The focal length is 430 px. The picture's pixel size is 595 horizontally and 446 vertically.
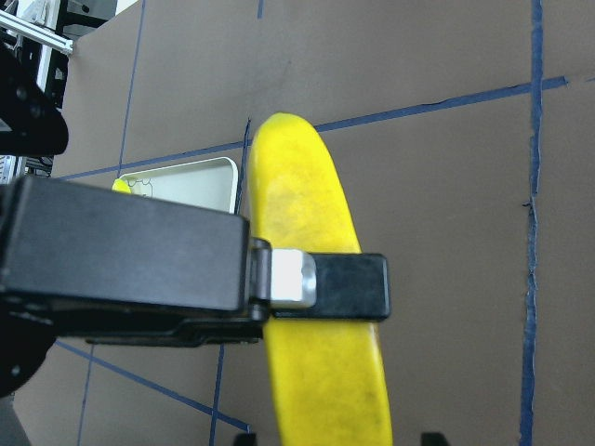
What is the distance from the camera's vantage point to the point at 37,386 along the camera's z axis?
1.022 m

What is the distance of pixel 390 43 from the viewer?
1.678 feet

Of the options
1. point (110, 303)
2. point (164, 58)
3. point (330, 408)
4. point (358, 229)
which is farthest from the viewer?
point (164, 58)

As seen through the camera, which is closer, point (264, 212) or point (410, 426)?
point (264, 212)

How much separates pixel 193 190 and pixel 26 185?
638mm

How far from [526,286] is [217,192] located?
0.461 metres

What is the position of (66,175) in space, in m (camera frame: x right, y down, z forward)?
(-0.601, -0.120, 1.111)

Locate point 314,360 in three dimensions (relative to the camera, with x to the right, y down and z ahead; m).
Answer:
(0.005, 0.044, 0.134)

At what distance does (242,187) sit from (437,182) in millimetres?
305

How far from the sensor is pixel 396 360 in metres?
0.444

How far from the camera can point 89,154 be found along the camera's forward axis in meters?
1.034

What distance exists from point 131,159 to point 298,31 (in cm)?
46.5

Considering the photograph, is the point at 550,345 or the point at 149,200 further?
the point at 550,345

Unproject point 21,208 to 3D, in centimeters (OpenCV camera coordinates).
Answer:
(-6.4, -0.3, 9.9)

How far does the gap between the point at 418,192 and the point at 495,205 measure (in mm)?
80

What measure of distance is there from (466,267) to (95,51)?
1.096 meters

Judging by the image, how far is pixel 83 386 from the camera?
2.867ft

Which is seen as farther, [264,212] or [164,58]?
[164,58]

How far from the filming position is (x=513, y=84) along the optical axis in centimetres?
41.0

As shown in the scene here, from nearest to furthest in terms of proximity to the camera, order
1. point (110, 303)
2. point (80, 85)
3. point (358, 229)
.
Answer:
1. point (110, 303)
2. point (358, 229)
3. point (80, 85)

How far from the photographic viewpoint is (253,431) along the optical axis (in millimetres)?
556

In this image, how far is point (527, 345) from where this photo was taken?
369 millimetres

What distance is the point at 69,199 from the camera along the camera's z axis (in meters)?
0.104
